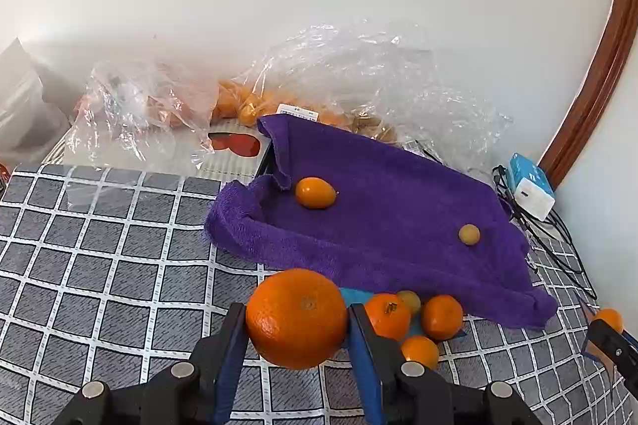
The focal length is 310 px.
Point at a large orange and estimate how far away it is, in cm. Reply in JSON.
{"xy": [297, 318], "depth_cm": 10.1}
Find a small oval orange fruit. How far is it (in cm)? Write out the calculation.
Pixel: (314, 192)
Edge pixels: (295, 193), (336, 193)
Apparent span = 336 - 295 = 41 px
Actual span ≈ 4.3 cm
Depth = focal length * actual span / apparent span = 310 * 4.3 / 41 = 32.5 cm
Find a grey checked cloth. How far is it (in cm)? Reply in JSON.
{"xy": [97, 275], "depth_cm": 20.9}
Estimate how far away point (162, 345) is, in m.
0.19
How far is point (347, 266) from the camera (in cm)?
24.7
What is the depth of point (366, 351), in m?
0.09
